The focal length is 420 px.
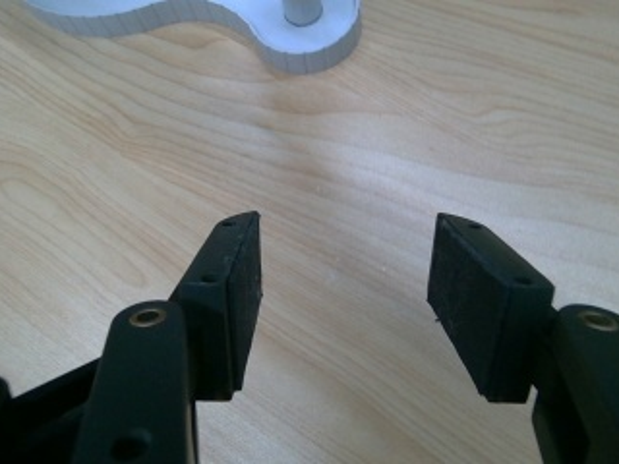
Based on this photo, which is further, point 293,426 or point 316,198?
point 316,198

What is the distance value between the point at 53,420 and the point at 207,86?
19.5 centimetres

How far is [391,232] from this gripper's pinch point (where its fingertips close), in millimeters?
81

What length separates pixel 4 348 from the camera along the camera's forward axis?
0.192 meters

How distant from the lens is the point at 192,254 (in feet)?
0.643

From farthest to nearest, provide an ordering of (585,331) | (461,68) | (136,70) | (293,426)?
(136,70) > (461,68) > (293,426) > (585,331)

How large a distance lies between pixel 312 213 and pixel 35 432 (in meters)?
0.146

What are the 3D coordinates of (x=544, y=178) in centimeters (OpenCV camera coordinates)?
(10.6, -2.4, 18.8)

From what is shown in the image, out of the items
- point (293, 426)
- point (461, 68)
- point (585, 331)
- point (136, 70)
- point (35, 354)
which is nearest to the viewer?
point (585, 331)

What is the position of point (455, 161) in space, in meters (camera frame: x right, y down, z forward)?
(0.068, -0.033, 0.196)

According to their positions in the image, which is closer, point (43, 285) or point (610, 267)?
point (610, 267)

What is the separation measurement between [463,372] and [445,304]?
0.088m

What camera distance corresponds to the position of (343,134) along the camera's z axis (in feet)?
0.679

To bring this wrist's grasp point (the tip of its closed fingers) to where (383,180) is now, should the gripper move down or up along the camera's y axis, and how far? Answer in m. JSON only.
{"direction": "up", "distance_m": 0.030}

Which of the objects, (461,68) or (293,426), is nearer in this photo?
(293,426)

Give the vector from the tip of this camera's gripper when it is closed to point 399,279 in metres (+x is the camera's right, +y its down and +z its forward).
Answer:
(0.029, 0.014, 0.070)

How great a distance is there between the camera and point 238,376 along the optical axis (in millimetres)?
79

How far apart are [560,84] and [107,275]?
0.236m

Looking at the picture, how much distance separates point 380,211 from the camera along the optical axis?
0.631 feet

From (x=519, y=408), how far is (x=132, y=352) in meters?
0.155

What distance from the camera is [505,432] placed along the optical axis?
159 mm

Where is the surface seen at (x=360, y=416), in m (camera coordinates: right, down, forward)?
(0.020, 0.073, 0.167)

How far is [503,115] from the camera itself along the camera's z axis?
0.200m

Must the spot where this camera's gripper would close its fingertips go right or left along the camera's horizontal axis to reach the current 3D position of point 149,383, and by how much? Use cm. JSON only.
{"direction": "left", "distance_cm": 3.1}

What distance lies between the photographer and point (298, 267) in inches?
7.42

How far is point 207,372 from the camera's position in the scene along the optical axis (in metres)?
0.077

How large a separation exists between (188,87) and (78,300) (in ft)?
0.398
